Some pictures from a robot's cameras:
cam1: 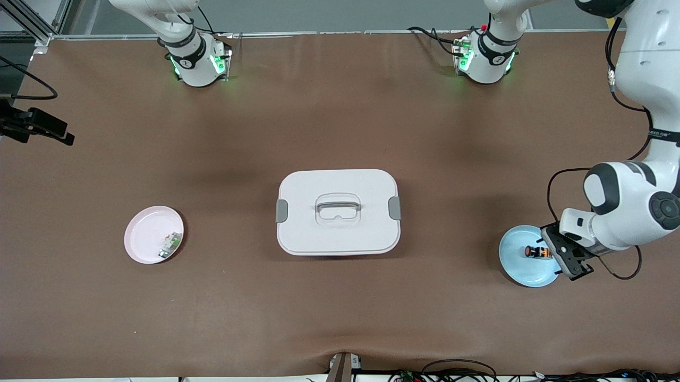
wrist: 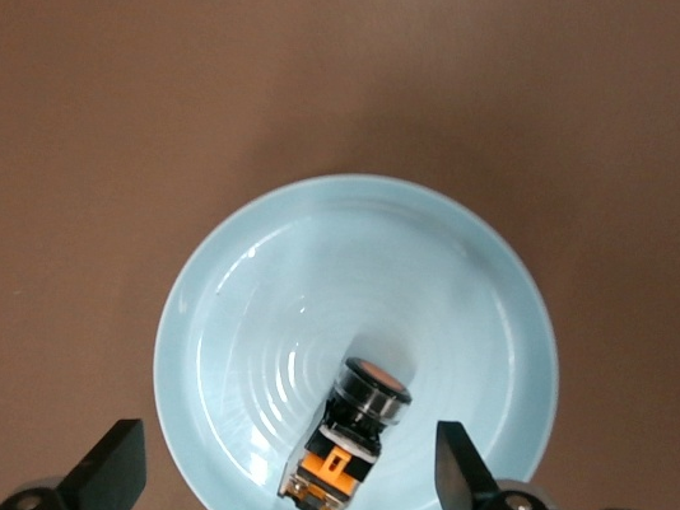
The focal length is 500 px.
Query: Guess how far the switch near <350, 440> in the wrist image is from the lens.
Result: 211 mm
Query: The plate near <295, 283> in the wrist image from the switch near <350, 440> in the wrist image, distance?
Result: 77 mm
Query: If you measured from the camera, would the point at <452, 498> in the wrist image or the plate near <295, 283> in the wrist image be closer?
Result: The point at <452, 498> in the wrist image
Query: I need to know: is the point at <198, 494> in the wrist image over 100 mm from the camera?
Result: Yes
